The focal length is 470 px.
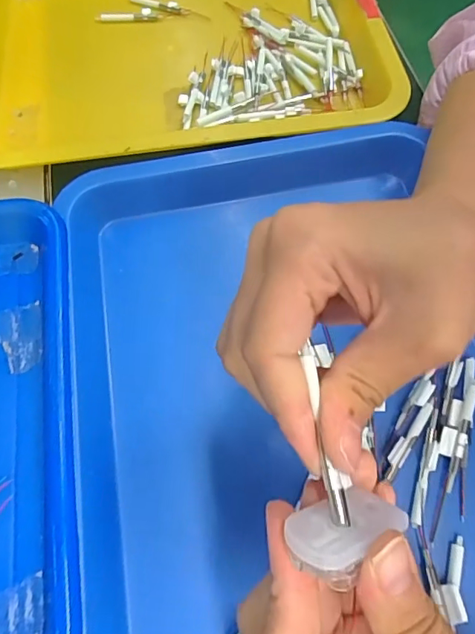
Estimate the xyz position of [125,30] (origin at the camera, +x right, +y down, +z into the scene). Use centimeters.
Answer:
(-9.8, -25.2, 38.2)

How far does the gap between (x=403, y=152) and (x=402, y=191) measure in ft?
0.093

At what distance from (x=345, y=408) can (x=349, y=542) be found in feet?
0.115

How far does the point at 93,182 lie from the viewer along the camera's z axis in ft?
0.968

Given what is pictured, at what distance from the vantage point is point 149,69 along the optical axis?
0.370 m

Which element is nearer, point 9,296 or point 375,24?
point 9,296

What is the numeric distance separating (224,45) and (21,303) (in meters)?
0.266

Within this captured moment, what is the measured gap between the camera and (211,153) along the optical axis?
30.3 cm

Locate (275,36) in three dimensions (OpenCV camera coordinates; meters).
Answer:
(0.032, -0.235, 0.366)

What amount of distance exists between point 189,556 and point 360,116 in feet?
0.946

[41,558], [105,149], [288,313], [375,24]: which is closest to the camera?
[288,313]

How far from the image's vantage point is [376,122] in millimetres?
313

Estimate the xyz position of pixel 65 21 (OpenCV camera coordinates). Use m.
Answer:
(-0.158, -0.271, 0.398)

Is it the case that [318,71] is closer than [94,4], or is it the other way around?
[318,71]

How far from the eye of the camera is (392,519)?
14.9cm

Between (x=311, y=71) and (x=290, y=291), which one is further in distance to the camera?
(x=311, y=71)

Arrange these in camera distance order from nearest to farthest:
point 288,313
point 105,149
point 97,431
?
point 288,313, point 97,431, point 105,149

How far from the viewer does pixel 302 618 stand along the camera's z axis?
0.139m

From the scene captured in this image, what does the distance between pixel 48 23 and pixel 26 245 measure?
0.244 meters

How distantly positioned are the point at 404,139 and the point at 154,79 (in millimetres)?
204

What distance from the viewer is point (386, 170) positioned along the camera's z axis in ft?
1.049

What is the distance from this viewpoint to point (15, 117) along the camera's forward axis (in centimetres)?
34.8

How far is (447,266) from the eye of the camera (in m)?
0.143
